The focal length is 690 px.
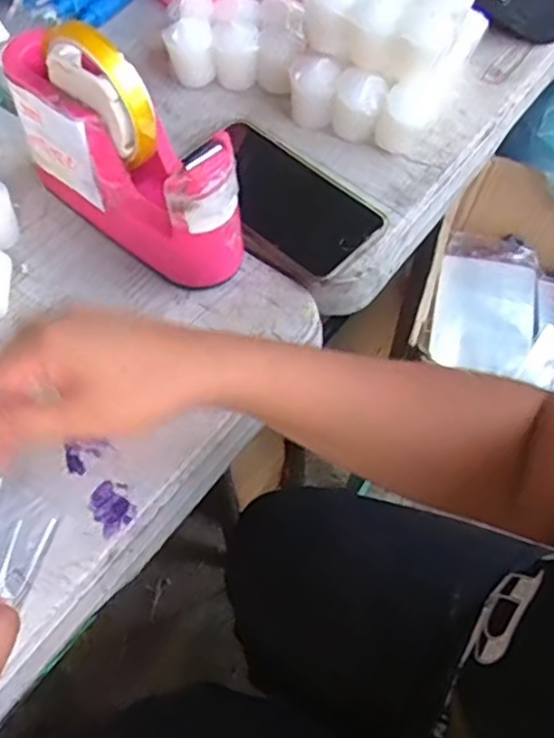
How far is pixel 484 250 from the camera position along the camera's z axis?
84.4 cm

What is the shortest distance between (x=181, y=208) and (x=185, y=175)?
0.02 metres

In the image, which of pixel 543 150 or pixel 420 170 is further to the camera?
pixel 543 150

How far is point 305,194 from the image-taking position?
0.51m

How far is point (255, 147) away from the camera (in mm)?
536

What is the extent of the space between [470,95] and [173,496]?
1.362ft

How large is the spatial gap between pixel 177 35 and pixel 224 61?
0.04 meters

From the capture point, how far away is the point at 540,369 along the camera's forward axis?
2.545 ft

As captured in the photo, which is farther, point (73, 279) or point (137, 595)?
point (137, 595)

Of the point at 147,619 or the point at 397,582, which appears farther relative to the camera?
the point at 147,619

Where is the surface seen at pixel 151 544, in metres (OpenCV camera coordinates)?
(-0.075, 0.106, 0.418)

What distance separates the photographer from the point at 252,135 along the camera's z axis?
54.0 centimetres

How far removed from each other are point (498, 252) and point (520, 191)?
85 millimetres

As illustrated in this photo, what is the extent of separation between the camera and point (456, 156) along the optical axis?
21.71 inches

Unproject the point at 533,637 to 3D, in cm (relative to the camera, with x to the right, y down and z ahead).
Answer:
(10.1, 10.6, 26.8)

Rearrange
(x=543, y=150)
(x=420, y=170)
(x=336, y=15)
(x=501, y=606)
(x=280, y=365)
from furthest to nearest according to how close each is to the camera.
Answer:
1. (x=543, y=150)
2. (x=420, y=170)
3. (x=336, y=15)
4. (x=280, y=365)
5. (x=501, y=606)

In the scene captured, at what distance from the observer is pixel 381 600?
56.0cm

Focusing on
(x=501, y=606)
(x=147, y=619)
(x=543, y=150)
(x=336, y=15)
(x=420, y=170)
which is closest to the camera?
(x=501, y=606)

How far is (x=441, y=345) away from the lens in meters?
0.80

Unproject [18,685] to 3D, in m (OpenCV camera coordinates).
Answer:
(-0.137, 0.169, 0.373)

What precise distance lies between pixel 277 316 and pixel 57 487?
7.01 inches

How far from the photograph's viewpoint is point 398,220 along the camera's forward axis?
1.687ft

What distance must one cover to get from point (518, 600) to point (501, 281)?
0.61 meters
